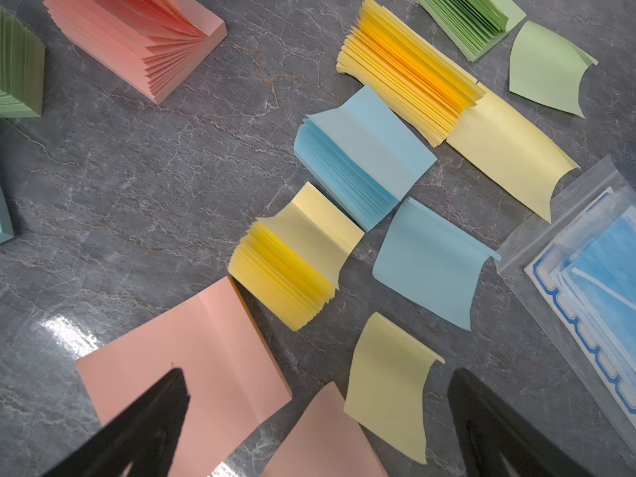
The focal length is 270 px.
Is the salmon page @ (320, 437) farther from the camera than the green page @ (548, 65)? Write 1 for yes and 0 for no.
0
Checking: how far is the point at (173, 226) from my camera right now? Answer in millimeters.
approx. 181 millimeters
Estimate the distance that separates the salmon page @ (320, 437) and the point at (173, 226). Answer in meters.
approx. 0.157 meters
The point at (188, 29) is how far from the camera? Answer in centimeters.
approx. 18.4 centimeters
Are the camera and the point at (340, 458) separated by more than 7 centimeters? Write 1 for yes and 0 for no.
1
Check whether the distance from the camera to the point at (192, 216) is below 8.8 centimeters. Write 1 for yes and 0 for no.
0
